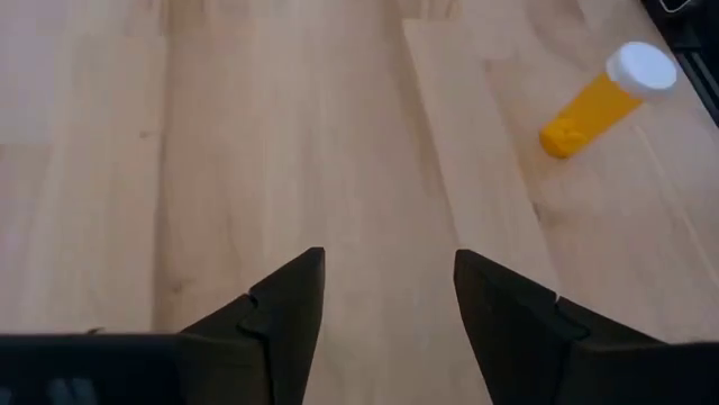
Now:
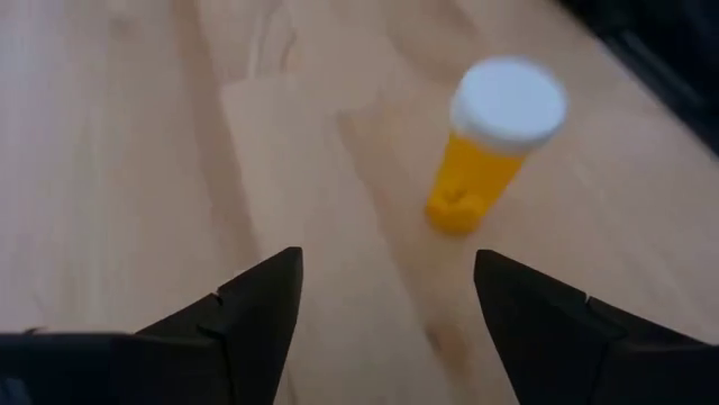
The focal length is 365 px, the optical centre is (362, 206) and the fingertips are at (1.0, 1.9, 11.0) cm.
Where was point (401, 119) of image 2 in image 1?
[528, 75]
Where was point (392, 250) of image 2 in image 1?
[517, 158]
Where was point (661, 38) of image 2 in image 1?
out of view
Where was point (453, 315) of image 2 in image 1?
[551, 203]
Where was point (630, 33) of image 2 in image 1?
[699, 57]
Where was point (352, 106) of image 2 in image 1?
[495, 57]
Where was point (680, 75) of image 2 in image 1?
out of view
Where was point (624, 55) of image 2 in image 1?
[689, 71]
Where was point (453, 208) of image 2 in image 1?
[568, 136]
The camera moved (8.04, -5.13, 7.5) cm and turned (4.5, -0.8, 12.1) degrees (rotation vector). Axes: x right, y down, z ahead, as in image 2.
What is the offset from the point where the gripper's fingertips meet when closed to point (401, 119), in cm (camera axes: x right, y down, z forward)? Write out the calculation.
Match in image 1: (528, 75)
Lens distortion: small
With the camera's turn undone = (528, 75) rotated by (-4.5, 0.8, -12.1) degrees = (502, 74)
Parallax in x = 502 - 401 = 101 px
Pixels from centre = 502 - 362 = 140 px
Depth = (focal length · move right - pixels from centre · move ahead) / parallax = (365 · 8.04 - 140 · 7.5) / 101 = (2934.6 - 1050) / 101 = 1884.6 / 101 = 18.7 cm
Right of the camera = (x - centre x) · depth / focal length = (401 - 362) · 18.7 / 365 = 2.0 cm
Down from the camera = (y - centre y) · depth / focal length = (119 - 206) · 18.7 / 365 = -4.5 cm
Offset = (right, down, depth) - fingertips = (2.0, -4.5, 18.7) - (1.0, 1.9, 11.0) = (1.0, -6.4, 7.7) cm
Would the fingertips close on that exact spot? no
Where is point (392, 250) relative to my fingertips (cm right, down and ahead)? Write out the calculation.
Match in image 1: (517, 158)
Lens distortion: small
With the camera's turn undone = (517, 158) rotated by (-4.5, 0.8, -12.1) degrees = (511, 155)
Parallax in x = 511 - 392 = 119 px
Pixels from centre = 511 - 362 = 149 px
Depth = (focal length · move right - pixels from centre · move ahead) / parallax = (365 · 8.04 - 149 · 7.5) / 119 = (2934.6 - 1117.5) / 119 = 1817.1 / 119 = 15.3 cm
Right of the camera = (x - centre x) · depth / focal length = (392 - 362) · 15.3 / 365 = 1.3 cm
Down from the camera = (y - centre y) · depth / focal length = (250 - 206) · 15.3 / 365 = 1.8 cm
Offset = (right, down, depth) - fingertips = (1.3, 1.8, 15.3) - (1.0, 1.9, 11.0) = (0.3, -0.1, 4.3) cm
Would the fingertips close on that exact spot? no
